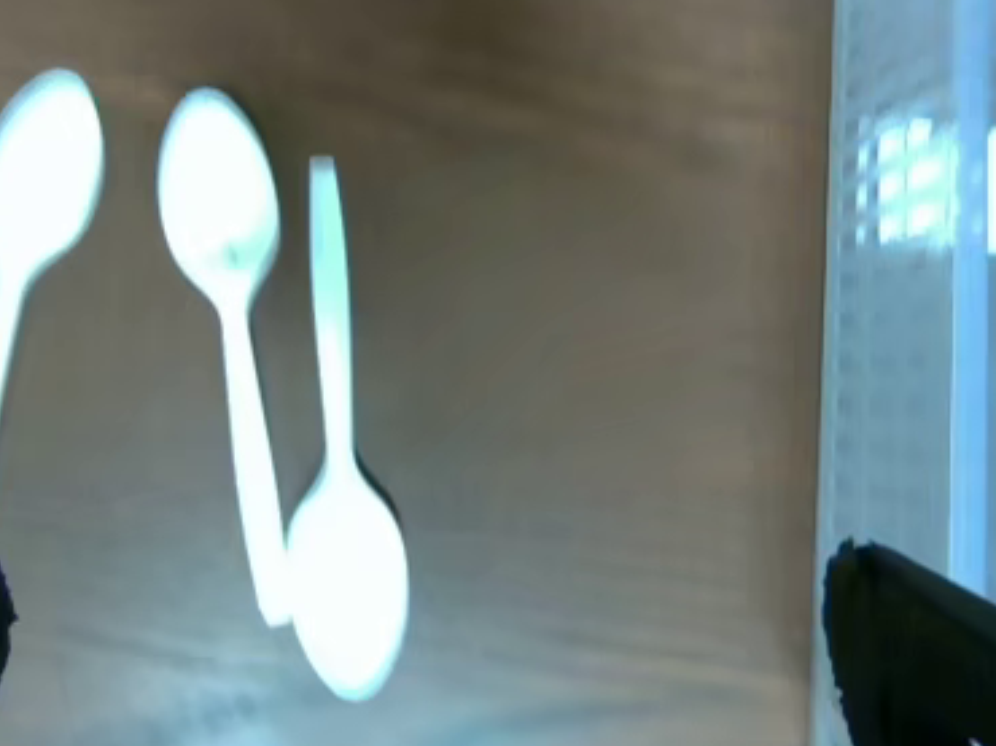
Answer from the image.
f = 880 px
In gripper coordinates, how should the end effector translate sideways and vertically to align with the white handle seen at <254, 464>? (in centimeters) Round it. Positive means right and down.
(-5, 11)
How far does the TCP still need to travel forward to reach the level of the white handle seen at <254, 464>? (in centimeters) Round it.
16
